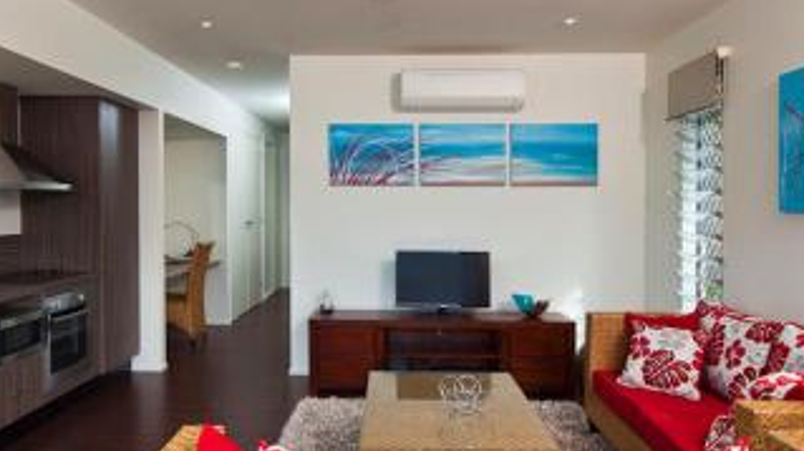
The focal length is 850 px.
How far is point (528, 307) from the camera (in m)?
6.12
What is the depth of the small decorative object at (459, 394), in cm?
407.8
